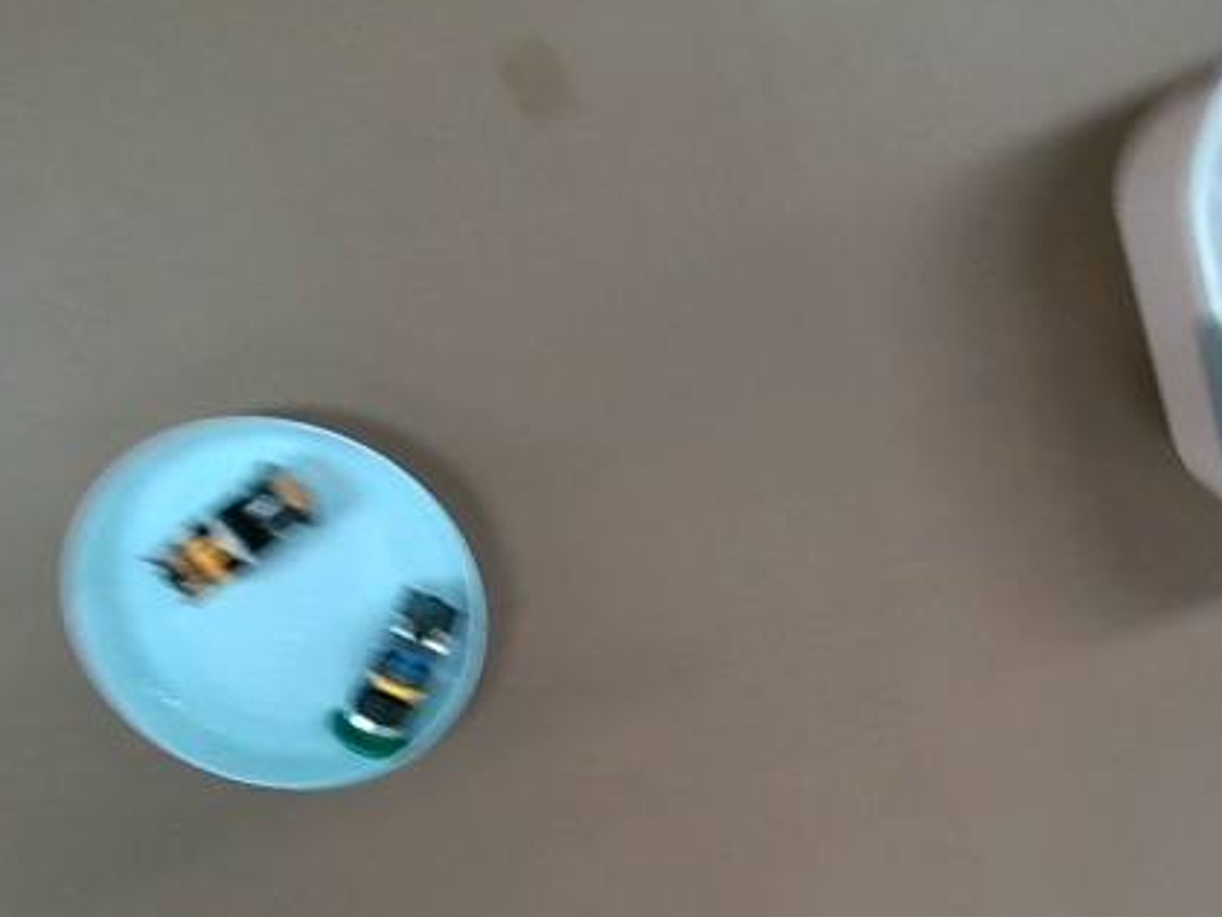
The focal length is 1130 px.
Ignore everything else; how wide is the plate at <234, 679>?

19.5 cm.

